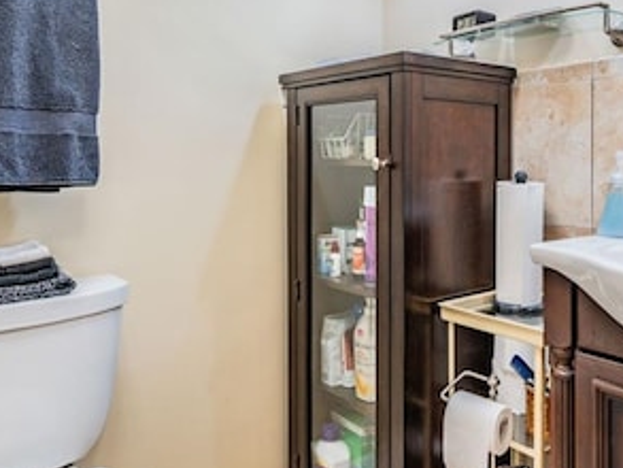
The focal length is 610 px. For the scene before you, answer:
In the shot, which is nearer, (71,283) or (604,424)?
(604,424)

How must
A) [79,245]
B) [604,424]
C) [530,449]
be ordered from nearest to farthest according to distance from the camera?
[604,424] < [530,449] < [79,245]

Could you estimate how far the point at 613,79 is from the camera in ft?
4.48

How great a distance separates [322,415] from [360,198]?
659 mm

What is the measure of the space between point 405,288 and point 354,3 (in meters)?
1.06

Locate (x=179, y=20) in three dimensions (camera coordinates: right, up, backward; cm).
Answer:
(-35, 58, -165)

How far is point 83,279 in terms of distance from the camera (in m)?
1.54

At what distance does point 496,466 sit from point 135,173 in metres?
1.13

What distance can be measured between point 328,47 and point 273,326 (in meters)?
0.89

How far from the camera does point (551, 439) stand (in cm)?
117

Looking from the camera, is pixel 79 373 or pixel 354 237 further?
pixel 354 237

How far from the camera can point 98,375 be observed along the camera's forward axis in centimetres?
146

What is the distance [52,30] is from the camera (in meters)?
1.35

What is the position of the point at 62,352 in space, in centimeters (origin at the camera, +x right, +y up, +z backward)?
(-51, -24, -139)

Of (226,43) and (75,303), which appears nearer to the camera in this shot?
(75,303)

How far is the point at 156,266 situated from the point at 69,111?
48 centimetres

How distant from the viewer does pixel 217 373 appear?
6.00ft

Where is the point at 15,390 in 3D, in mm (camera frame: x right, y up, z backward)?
(-581, -303, -1345)

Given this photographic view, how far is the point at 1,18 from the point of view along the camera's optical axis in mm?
1285

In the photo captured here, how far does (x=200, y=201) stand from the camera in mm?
1735

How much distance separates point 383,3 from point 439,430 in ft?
4.55

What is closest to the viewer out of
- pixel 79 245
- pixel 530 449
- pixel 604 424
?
pixel 604 424

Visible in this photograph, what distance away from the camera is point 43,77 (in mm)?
1344
